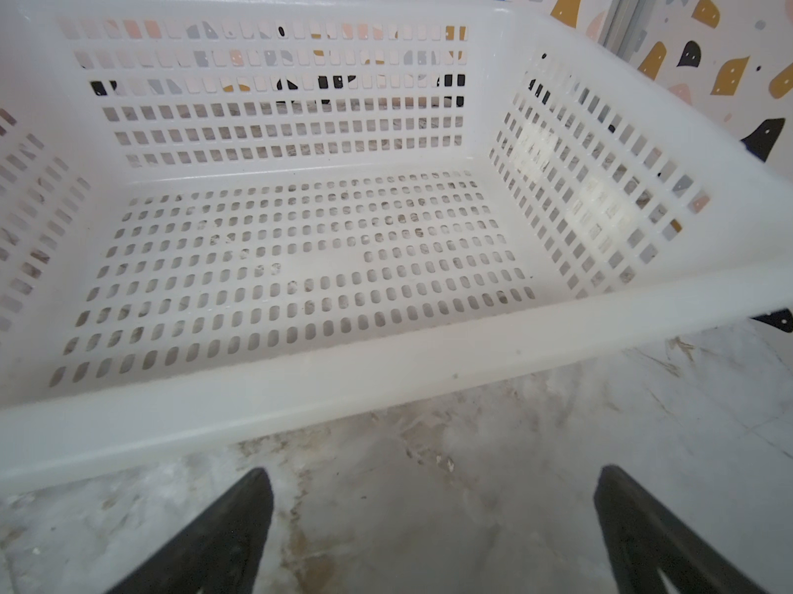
three-part gripper move to the white basket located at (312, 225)	left: 87 mm, up: 26 mm, forward: 161 mm
